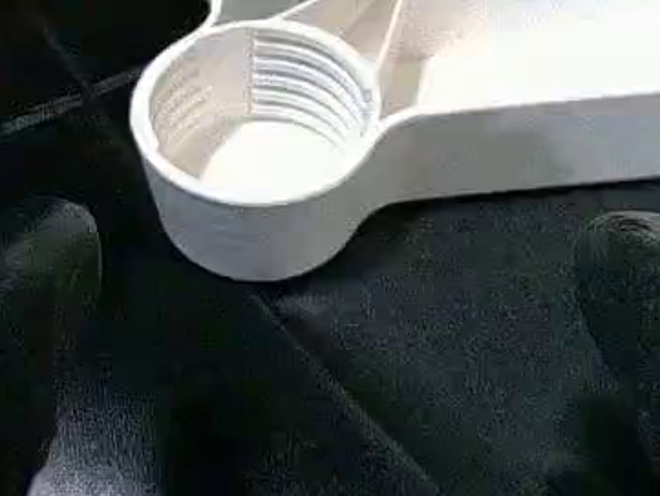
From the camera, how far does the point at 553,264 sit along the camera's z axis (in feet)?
0.569

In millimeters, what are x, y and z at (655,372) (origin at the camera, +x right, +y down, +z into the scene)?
(38, 14, 87)

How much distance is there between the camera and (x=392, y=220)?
175 mm

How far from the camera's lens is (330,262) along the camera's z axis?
16.8 centimetres

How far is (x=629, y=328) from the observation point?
91 mm

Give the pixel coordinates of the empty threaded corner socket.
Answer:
[262, 129]

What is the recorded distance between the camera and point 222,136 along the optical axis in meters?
0.181

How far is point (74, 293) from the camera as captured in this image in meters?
0.085

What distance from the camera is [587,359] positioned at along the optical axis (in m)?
0.160

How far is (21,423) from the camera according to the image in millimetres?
73
